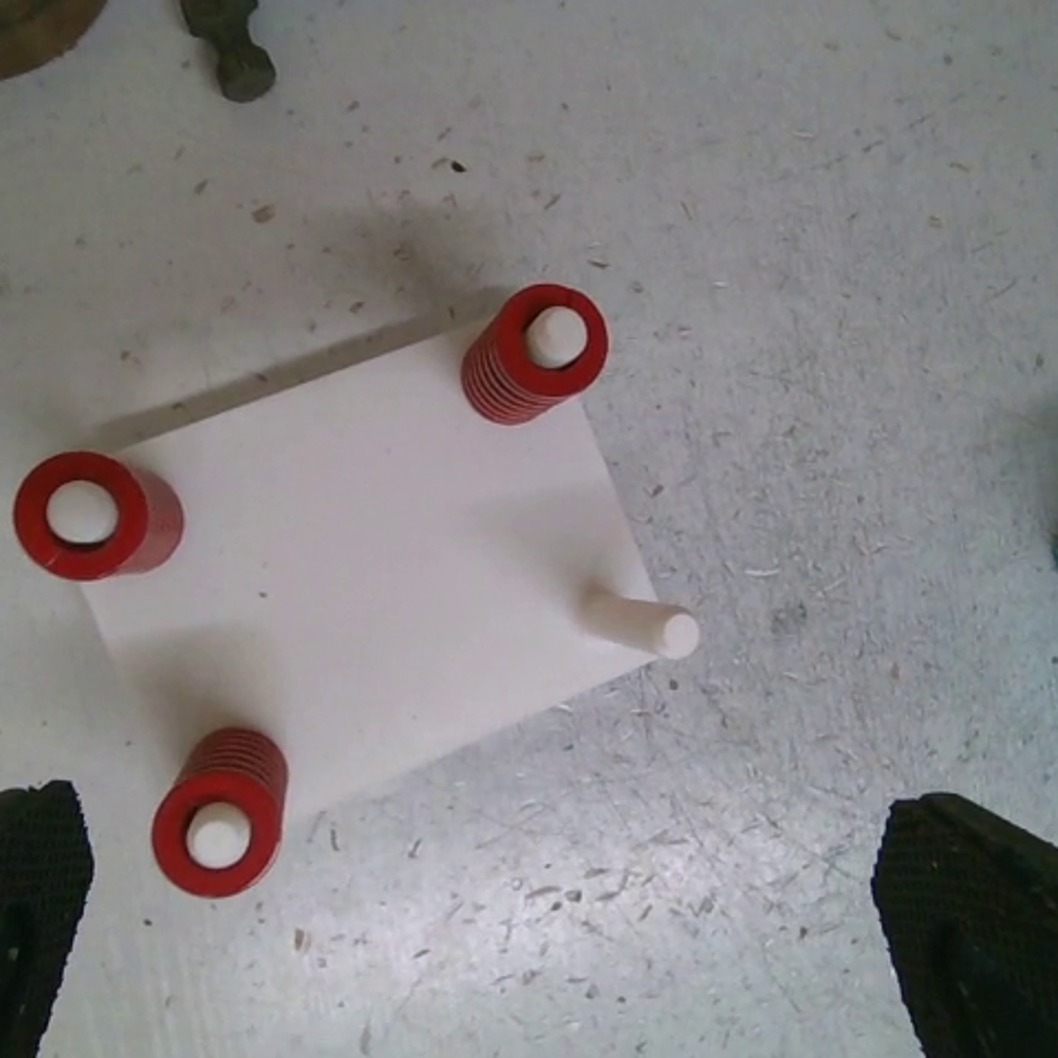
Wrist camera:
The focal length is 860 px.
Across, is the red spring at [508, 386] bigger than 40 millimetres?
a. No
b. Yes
a. No
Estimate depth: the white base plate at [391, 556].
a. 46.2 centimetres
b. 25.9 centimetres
b. 25.9 centimetres
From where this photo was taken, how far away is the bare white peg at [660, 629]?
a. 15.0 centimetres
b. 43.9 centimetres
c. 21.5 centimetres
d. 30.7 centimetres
c. 21.5 centimetres
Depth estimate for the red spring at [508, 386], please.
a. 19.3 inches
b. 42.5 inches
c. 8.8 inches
c. 8.8 inches
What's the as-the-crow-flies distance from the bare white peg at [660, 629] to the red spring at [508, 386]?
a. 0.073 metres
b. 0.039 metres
a. 0.073 metres
